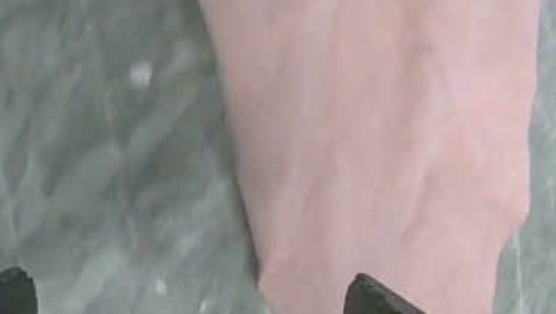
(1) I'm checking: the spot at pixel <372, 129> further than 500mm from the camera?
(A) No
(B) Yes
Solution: A
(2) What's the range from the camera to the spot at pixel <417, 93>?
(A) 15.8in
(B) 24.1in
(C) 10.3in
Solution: C
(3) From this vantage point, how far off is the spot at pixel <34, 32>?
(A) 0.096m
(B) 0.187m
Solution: B
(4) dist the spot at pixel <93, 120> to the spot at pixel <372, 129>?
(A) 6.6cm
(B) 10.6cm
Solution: B
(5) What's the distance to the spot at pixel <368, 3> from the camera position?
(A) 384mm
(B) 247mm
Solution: B
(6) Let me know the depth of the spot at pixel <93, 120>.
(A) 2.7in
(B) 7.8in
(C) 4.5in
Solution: B
